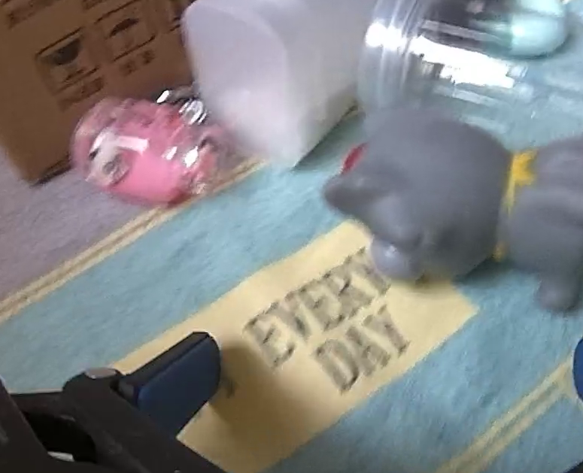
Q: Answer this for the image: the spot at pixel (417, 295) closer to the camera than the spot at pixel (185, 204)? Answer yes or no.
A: Yes
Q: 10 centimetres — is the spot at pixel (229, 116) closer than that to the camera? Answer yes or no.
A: No
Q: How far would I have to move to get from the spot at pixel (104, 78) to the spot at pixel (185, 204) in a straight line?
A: Approximately 5.7 centimetres
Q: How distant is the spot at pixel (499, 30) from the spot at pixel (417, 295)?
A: Approximately 8.7 centimetres
